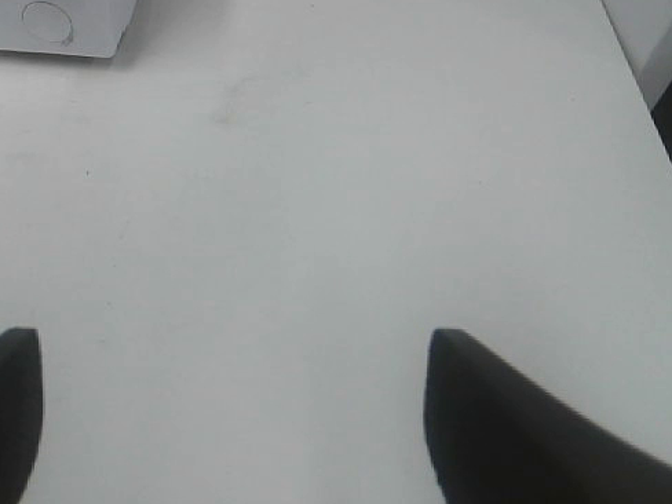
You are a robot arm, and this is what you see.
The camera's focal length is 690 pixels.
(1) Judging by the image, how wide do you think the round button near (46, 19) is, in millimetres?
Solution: Just about 34 millimetres.
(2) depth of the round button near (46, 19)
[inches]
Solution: The camera is 19.6 inches from the round button near (46, 19).
